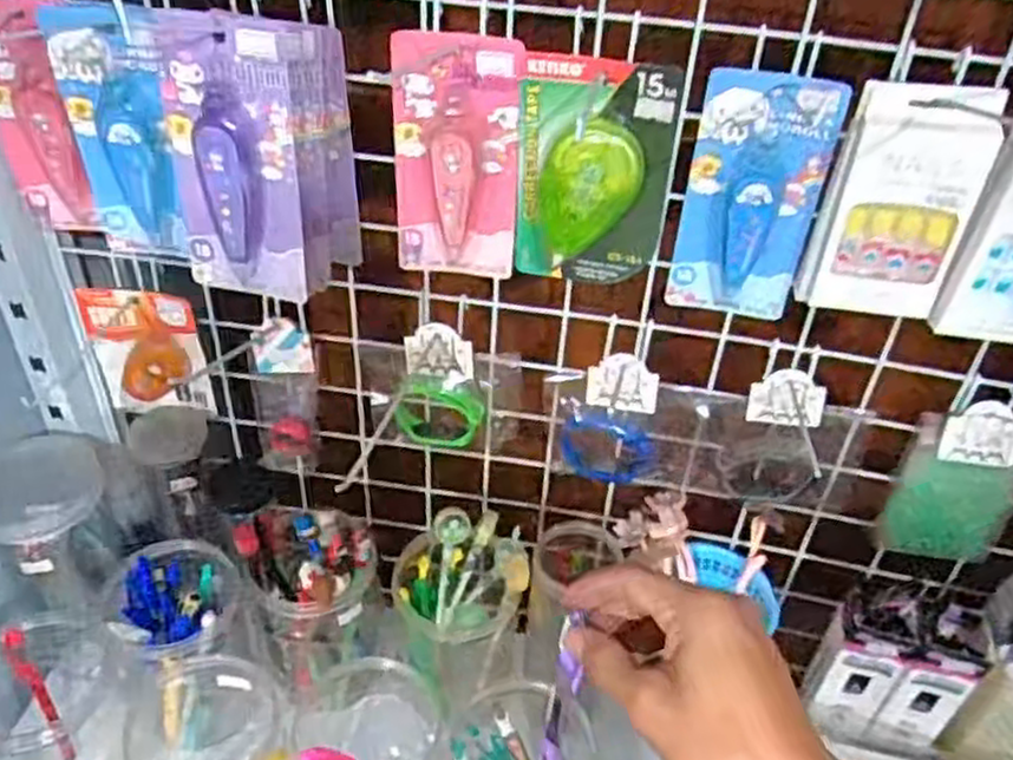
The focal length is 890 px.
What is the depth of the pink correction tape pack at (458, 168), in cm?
53.8
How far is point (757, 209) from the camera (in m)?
0.517
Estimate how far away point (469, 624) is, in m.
0.648
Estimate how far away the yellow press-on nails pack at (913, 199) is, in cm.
49.0
